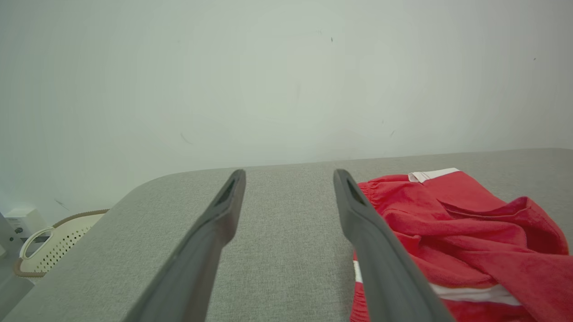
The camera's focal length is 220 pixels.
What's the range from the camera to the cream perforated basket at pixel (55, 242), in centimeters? 61.8 centimeters.
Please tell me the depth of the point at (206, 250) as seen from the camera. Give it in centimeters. 6.8 centimeters.
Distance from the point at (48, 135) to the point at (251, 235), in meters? 0.692 meters.
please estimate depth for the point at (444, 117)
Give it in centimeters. 58.5 centimeters.
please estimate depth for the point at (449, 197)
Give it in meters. 0.266 meters.
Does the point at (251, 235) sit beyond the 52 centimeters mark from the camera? No.
